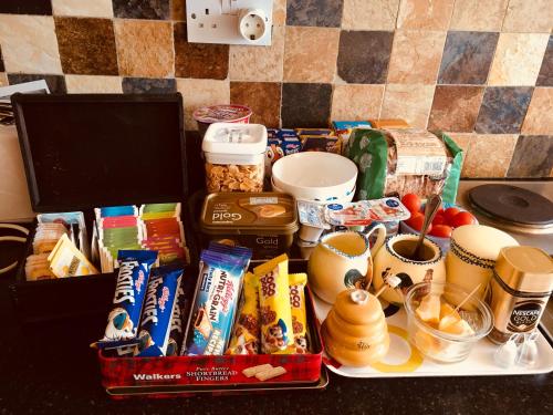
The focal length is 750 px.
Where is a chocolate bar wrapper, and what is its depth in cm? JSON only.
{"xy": [215, 302], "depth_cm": 101.3}
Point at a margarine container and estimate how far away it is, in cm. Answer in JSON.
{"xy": [251, 221], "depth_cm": 112.4}
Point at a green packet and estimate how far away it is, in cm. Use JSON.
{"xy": [392, 182], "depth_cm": 126.2}
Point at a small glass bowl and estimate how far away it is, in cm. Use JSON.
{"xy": [439, 338], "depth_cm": 101.1}
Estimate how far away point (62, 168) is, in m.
1.22
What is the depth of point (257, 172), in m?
1.21
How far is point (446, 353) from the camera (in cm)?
102.0
